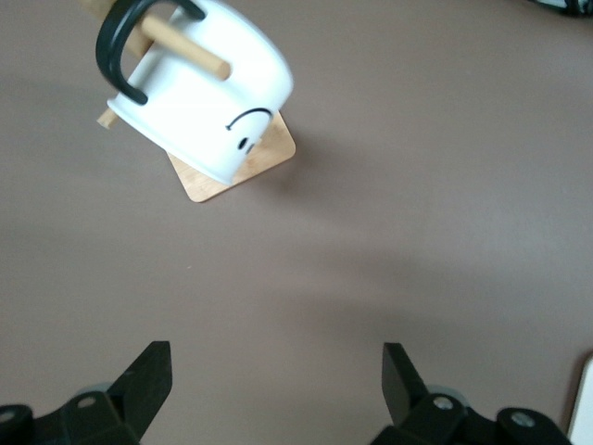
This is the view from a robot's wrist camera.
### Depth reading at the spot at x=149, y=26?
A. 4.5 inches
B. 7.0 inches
B

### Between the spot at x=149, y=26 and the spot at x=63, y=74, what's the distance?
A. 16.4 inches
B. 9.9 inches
A

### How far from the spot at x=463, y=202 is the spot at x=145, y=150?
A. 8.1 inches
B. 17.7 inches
B

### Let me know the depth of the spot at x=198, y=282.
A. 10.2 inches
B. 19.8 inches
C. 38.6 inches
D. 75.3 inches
B

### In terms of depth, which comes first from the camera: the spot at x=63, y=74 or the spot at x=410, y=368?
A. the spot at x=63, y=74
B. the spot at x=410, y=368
B

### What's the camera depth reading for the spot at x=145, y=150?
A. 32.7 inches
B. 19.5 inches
B

